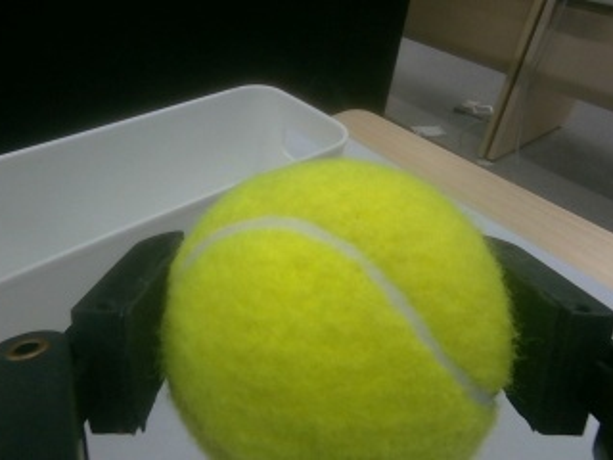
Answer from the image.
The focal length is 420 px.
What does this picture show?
A black gripper has a yellow-green tennis ball between its fingers, with a white bin and a light wood edge behind it.
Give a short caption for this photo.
Tennis ball between gripper fingers
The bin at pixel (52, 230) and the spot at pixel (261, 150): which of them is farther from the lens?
Probably the spot at pixel (261, 150).
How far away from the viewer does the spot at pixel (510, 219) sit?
14.8 in, roughly.
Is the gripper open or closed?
It is partly open, with its fingers on either side of a ball.
